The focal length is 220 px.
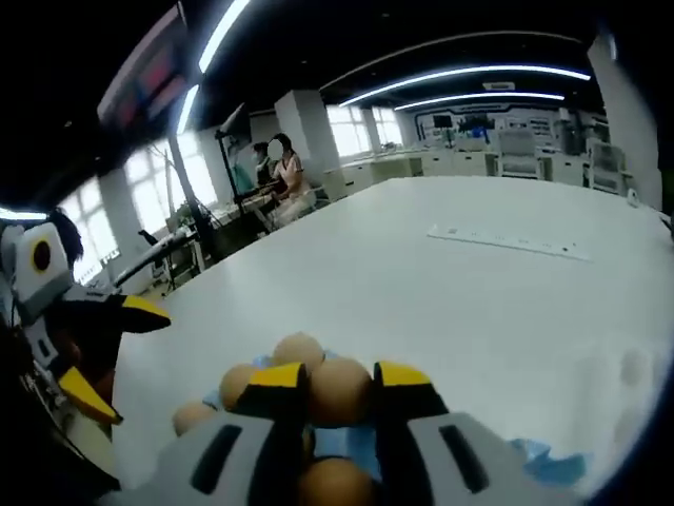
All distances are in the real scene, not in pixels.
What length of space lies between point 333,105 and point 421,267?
588.1 centimetres

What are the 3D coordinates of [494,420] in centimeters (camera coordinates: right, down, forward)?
(10.0, 10.4, 8.8)

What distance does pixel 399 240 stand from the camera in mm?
367

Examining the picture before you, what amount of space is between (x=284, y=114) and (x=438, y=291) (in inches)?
181.08

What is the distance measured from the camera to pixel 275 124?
13.869ft

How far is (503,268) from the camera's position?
219 millimetres

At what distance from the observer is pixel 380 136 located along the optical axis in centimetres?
553.2

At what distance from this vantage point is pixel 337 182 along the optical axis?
3.507 metres

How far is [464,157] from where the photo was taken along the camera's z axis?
1.901m

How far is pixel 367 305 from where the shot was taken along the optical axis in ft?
0.787

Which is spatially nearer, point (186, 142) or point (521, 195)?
point (521, 195)

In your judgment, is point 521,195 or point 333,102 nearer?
point 521,195

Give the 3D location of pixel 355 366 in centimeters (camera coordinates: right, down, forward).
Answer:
(0.8, 5.4, 10.3)

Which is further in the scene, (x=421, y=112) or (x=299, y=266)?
(x=421, y=112)

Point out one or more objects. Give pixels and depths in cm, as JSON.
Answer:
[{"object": "egg", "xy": [339, 391], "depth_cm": 8.8}]

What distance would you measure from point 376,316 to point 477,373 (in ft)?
0.386

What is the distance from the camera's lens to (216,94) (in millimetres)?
2460

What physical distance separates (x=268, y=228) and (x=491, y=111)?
684.1 centimetres
